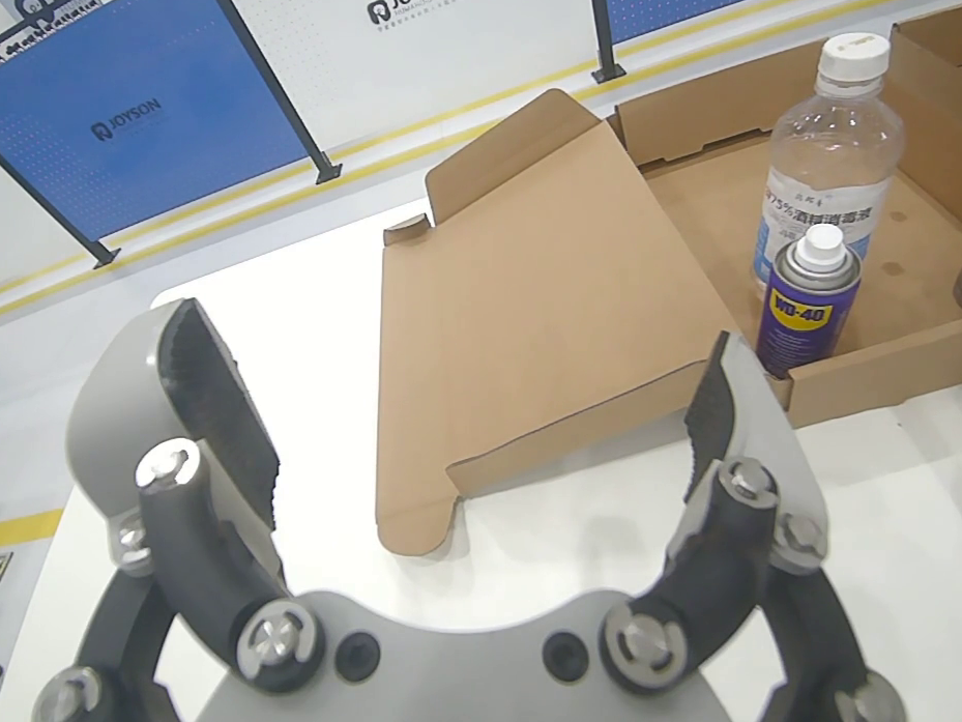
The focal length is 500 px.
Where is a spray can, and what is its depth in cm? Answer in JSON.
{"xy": [814, 275], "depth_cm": 25.5}
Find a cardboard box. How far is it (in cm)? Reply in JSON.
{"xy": [556, 313], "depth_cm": 37.2}
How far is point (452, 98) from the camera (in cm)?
241.8
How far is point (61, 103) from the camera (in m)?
2.241
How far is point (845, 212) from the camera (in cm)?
27.0
